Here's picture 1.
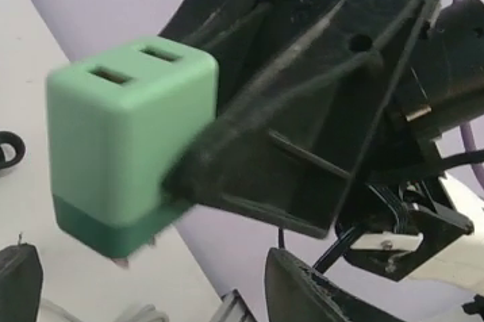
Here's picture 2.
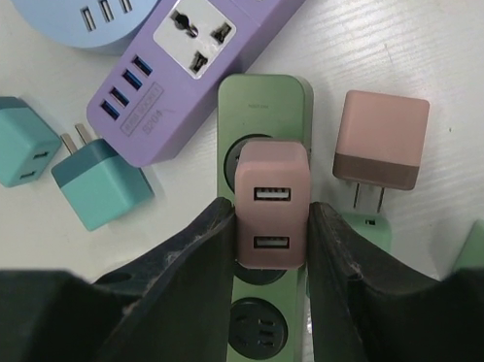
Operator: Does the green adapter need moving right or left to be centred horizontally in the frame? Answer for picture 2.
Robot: Right
